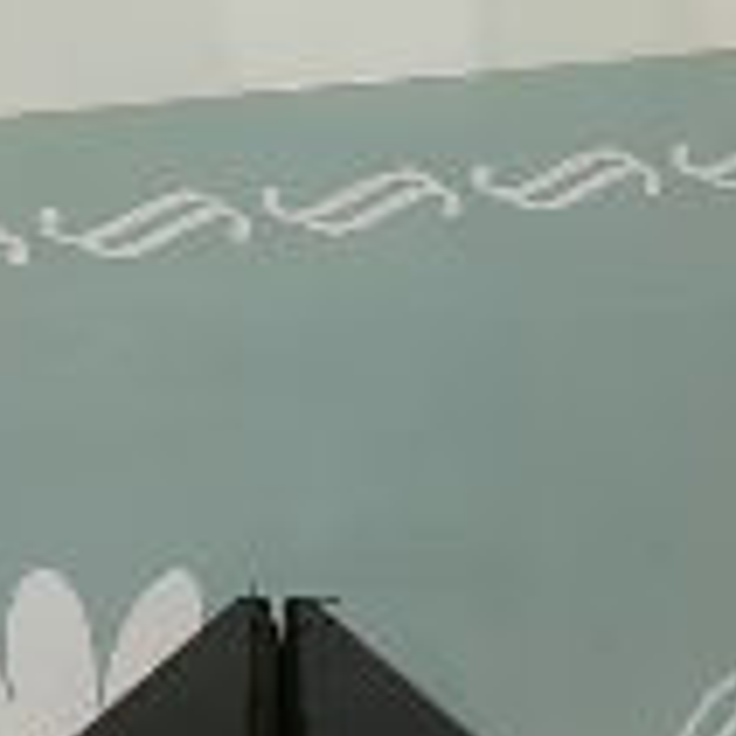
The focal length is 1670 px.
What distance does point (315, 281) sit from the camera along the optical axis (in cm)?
27.2

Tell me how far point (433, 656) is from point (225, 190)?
89 millimetres

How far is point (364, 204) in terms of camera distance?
272 mm

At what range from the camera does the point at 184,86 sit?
261 mm

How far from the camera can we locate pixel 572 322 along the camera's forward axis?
0.940 feet

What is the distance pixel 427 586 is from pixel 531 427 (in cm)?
3.3

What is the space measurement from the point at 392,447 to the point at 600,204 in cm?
5.4

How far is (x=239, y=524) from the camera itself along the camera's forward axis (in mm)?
277

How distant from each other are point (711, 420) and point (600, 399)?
2.2 centimetres

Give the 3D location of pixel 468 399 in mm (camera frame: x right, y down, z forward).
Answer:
(17, 5, 284)

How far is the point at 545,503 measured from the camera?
11.47 inches

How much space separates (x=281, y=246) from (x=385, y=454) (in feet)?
0.13

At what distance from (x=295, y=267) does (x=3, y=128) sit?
0.168 ft

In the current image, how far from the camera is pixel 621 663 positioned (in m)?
0.30

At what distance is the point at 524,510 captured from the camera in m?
0.29

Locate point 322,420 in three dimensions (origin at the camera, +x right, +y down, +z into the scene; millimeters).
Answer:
(-8, 9, 278)

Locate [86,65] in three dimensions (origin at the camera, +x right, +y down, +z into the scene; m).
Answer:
(-0.043, -0.047, 0.256)

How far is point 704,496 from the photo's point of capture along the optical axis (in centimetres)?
30.0
